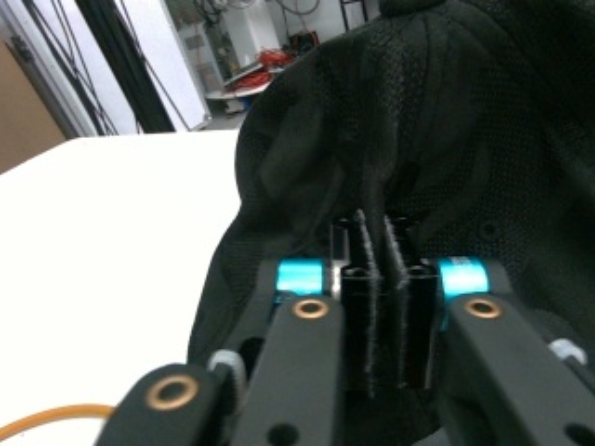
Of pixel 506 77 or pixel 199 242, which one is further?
pixel 199 242

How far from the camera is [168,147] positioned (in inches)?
19.67

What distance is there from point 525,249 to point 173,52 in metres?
2.484

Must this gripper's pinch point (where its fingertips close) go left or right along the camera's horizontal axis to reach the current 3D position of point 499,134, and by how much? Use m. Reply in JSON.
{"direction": "right", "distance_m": 0.039}

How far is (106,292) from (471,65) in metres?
0.258

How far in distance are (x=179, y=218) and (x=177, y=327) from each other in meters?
0.128

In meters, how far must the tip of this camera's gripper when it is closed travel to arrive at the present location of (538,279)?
0.050

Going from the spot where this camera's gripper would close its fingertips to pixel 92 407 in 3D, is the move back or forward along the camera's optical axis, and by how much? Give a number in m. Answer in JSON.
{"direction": "forward", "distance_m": 0.087}

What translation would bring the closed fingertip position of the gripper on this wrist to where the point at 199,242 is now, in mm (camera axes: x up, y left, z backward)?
(-8, 87, -184)

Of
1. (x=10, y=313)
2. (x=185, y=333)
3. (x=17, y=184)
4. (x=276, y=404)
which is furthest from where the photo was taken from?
(x=17, y=184)

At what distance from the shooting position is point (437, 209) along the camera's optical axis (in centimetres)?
10.4

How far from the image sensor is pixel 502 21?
97 mm

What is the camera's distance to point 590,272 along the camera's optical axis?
0.105m

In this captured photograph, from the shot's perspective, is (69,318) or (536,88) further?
(69,318)

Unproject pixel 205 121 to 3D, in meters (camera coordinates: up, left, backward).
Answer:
(0.610, 0.547, -2.478)

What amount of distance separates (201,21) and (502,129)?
330.6 centimetres

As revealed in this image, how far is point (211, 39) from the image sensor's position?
297.0 centimetres

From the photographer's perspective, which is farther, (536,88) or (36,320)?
(36,320)

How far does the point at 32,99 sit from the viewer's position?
1.788m

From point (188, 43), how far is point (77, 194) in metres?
2.756

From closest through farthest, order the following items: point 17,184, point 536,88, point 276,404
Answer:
point 276,404 → point 536,88 → point 17,184

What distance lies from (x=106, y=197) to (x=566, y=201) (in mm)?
408

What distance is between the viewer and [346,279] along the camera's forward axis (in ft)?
0.262

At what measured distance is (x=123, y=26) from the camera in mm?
1296

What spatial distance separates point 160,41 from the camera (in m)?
2.234

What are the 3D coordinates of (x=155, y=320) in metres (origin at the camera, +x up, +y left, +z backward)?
(-0.056, 0.081, -0.238)

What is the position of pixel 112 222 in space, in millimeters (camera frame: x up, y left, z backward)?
(1, 161, -367)
